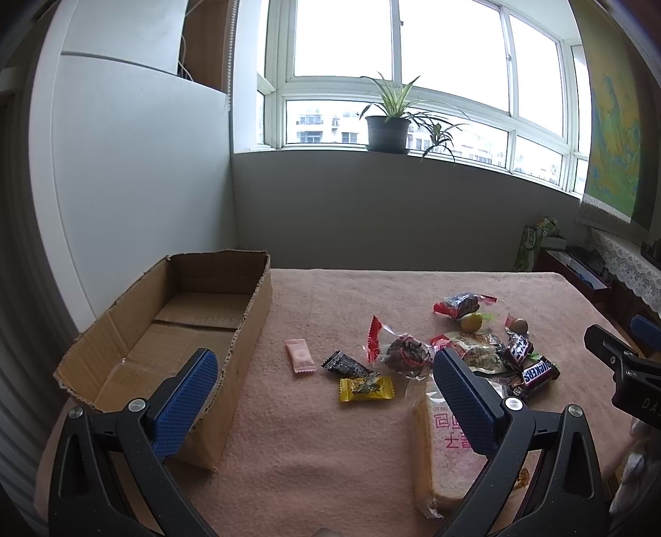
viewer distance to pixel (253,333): 24 centimetres
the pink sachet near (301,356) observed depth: 24 centimetres
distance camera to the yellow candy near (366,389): 20 centimetres
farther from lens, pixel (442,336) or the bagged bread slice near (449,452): pixel (442,336)
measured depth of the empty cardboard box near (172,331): 26 centimetres
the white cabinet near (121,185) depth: 27 centimetres
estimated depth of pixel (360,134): 137 centimetres
